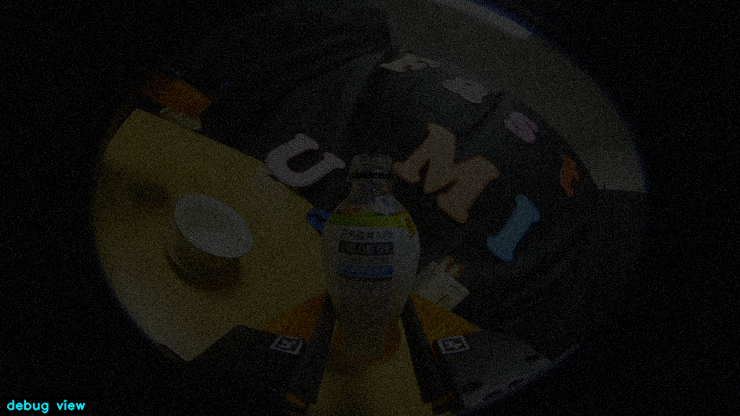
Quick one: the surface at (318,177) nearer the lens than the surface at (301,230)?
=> no
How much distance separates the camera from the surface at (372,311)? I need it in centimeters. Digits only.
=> 9.6
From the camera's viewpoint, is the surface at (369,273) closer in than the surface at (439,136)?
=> yes
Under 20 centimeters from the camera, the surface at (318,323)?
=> yes
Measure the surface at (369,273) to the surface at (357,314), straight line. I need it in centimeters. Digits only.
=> 3.8
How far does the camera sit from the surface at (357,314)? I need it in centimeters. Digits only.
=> 9.8
